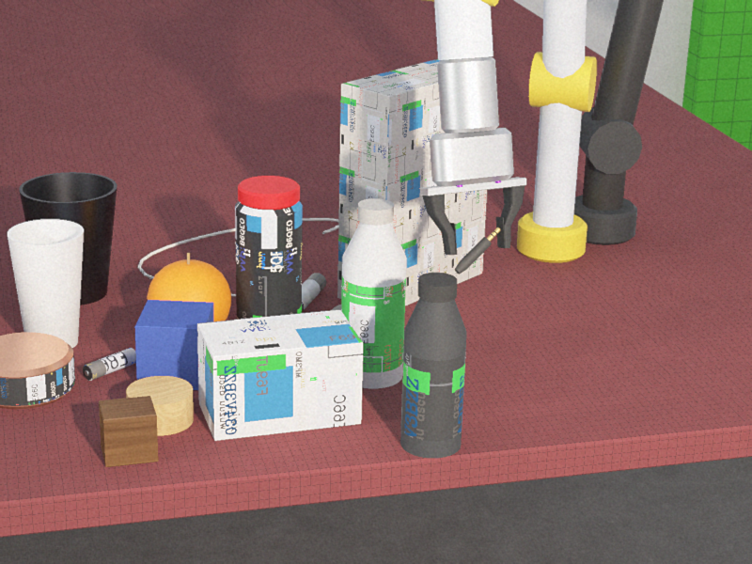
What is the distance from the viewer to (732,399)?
1315 millimetres

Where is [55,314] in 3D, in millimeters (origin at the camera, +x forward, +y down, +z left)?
(1351, 29, 282)

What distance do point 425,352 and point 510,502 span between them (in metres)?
1.51

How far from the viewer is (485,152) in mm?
1195

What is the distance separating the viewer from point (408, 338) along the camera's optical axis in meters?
1.18

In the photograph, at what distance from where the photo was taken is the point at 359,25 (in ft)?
8.55

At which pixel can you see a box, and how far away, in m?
[279, 374], 1.217 m

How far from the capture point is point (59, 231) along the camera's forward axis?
1.38 metres

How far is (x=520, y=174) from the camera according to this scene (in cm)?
187.6

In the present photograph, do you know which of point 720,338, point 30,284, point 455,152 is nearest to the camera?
point 455,152

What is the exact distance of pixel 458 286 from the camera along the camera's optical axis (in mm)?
1537

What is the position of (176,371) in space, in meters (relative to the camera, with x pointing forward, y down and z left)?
(1.299, 0.076, 0.169)

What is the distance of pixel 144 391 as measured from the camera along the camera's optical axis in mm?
1239

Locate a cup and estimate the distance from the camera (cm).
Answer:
(48, 275), 133.2 cm

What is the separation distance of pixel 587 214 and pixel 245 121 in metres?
0.59

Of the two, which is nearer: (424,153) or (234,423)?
(234,423)

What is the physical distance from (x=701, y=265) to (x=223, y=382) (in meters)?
0.62

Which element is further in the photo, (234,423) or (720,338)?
(720,338)

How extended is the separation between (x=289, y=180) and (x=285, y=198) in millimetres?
38
